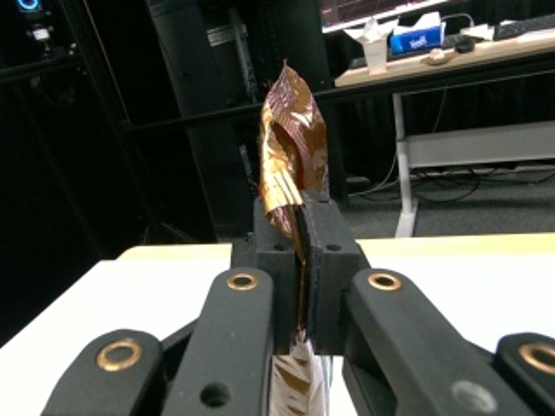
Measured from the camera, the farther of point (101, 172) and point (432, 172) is point (432, 172).
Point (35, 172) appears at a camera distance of 115 cm.
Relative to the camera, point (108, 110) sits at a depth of 134 cm.
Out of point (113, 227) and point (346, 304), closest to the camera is point (346, 304).
